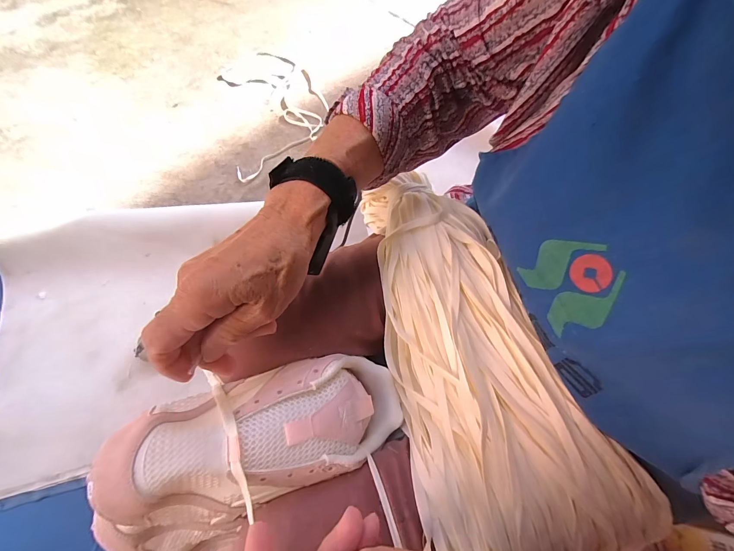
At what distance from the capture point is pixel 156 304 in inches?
28.31

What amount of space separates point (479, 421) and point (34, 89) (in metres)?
1.539

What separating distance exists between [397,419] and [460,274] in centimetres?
14.5

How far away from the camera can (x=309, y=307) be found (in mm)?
301

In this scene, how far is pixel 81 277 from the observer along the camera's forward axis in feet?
2.335

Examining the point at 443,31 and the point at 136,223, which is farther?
the point at 136,223

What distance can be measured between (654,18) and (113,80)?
55.39 inches

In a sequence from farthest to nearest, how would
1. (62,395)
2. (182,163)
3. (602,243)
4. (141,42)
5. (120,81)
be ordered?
(141,42), (120,81), (182,163), (62,395), (602,243)

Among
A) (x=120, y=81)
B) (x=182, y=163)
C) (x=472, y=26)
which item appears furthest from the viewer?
(x=120, y=81)

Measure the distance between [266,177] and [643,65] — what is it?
0.844 meters

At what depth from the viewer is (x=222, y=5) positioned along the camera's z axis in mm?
1382

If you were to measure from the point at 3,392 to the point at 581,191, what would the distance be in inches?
37.50

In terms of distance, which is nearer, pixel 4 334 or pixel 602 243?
pixel 602 243

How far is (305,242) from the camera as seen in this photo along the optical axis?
0.214 m

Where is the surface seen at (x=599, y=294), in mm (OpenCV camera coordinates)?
(150, 12, 214)

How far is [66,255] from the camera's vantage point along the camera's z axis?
0.711 meters

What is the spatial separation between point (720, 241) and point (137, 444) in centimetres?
34.5

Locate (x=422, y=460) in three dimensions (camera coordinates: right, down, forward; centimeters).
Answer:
(4.6, 15.1, 27.1)

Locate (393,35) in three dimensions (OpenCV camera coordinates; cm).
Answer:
(12.0, -107.1, 148.1)

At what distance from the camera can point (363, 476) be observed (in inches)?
10.53

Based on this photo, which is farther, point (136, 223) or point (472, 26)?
point (136, 223)

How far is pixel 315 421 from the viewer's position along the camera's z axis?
0.832 ft

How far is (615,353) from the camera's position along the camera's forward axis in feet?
0.708
